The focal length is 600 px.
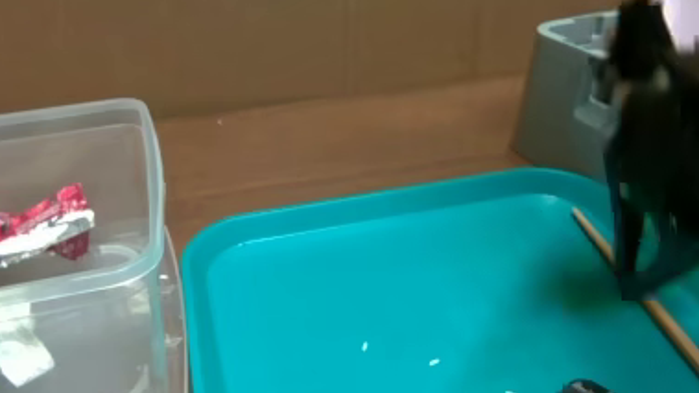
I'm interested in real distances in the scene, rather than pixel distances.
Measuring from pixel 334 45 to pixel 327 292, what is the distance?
1.046 feet

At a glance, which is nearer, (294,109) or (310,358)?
(310,358)

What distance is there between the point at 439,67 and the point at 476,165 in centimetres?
17.9

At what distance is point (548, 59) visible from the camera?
1.591 ft

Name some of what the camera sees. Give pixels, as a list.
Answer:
- tub (139, 227)

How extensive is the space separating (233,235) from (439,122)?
0.261m

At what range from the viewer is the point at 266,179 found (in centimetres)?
49.1

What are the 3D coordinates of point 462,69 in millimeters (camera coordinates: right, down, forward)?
(118, -137, 662)

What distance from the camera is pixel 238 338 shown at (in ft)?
1.097

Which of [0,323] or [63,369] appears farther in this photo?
[63,369]

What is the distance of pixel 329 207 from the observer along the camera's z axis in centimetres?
42.7

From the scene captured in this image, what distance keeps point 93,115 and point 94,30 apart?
0.224 metres

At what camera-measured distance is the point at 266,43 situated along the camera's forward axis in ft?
1.926

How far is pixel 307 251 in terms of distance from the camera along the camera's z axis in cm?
40.3

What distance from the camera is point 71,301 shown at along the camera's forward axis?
0.220 m

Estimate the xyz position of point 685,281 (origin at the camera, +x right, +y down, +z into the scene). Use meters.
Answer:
(0.195, 0.050, 0.379)

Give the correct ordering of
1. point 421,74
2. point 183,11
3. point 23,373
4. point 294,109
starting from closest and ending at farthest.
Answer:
point 23,373 < point 183,11 < point 294,109 < point 421,74

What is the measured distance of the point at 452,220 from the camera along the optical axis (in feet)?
1.424
